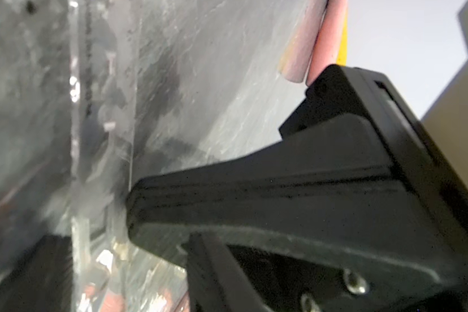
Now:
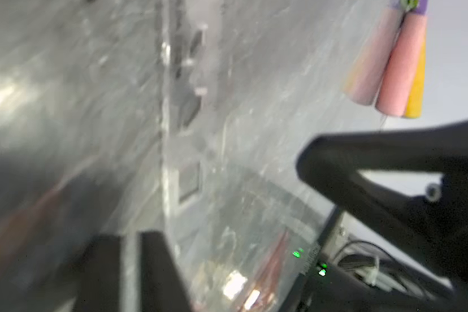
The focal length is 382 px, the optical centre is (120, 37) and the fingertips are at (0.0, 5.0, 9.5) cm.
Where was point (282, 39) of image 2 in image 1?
[219, 31]
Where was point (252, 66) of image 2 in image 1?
[192, 59]
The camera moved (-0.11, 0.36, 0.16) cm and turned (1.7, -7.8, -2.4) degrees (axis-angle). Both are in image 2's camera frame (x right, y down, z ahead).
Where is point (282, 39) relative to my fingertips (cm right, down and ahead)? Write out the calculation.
Match in image 1: (219, 31)
Lens distortion: small
Without the rotation = (219, 31) rotated by (-1.7, 7.8, 2.4) degrees = (277, 48)
Parallax in y = 48 - 39 = 9 px, too small to triangulate
Estimated depth ≈ 14.5 cm
Right of the camera = (x - centre x) × depth / focal length = (282 - 120) × 14.5 / 382 = 6.1 cm
Down from the camera = (y - centre y) × depth / focal length = (39 - 37) × 14.5 / 382 = 0.1 cm
From the fingertips = (right, down, depth) - fingertips = (6.1, 0.1, 14.5) - (0.0, 5.0, 9.5) = (6.1, -4.9, 5.0) cm
Would the fingertips close on that exact spot? no
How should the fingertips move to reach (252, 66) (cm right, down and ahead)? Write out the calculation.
Match in image 1: (192, 59)
Lens distortion: small
Without the rotation = (192, 59) rotated by (-1.7, 7.8, 2.4) degrees = (247, 76)
Parallax in y = 76 - 66 = 10 px
Pixels from centre = 76 - 37 = 39 px
Depth = (focal length × move down - pixels from centre × move ahead) / parallax = (382 × 0.36 - 39 × 0.16) / 10 = (137.52 - 6.24) / 10 = 131.28 / 10 = 13.1 cm
Right of the camera = (x - centre x) × depth / focal length = (252 - 120) × 13.1 / 382 = 4.5 cm
Down from the camera = (y - centre y) × depth / focal length = (66 - 37) × 13.1 / 382 = 1.0 cm
From the fingertips = (right, down, depth) - fingertips = (4.5, 1.0, 13.1) - (0.0, 5.0, 9.5) = (4.5, -4.0, 3.6) cm
Would the fingertips close on that exact spot? no
